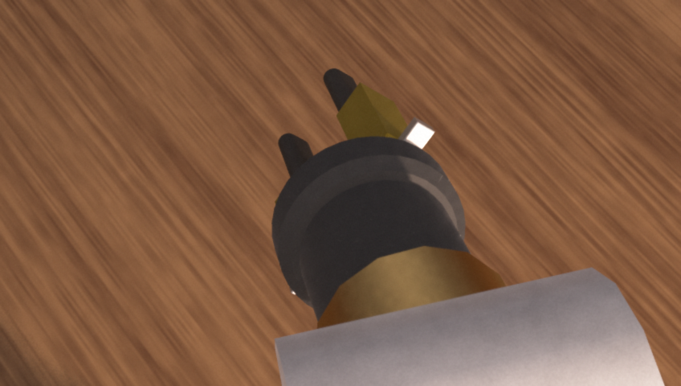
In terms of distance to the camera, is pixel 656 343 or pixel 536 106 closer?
pixel 656 343

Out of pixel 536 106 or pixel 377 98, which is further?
pixel 536 106

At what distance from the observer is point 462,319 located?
1.328ft

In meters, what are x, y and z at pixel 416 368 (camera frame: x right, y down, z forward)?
(0.024, 0.055, 0.389)

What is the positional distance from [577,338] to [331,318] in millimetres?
106

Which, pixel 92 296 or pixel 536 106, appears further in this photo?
pixel 536 106

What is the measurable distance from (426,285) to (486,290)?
22mm

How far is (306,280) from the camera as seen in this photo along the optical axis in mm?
520

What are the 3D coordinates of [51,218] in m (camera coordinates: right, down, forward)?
(-0.212, 0.019, 0.913)

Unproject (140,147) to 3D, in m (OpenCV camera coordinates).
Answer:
(-0.152, -0.034, 0.940)

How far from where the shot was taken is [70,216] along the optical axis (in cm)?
91.3

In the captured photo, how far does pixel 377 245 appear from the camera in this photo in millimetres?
482

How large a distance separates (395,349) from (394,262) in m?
0.07

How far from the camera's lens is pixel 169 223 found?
0.91 m

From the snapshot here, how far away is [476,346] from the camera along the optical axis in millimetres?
394

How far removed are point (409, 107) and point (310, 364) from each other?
1.884 ft

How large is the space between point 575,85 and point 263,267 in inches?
11.14

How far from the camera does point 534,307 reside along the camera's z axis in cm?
40.6

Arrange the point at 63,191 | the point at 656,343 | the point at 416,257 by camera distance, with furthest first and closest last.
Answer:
the point at 63,191 > the point at 656,343 > the point at 416,257

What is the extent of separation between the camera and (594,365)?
1.269ft

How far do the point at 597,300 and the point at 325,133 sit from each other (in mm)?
553

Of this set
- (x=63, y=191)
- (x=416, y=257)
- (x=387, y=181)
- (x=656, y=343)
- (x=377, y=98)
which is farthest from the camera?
(x=63, y=191)

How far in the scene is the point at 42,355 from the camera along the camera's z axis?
861mm
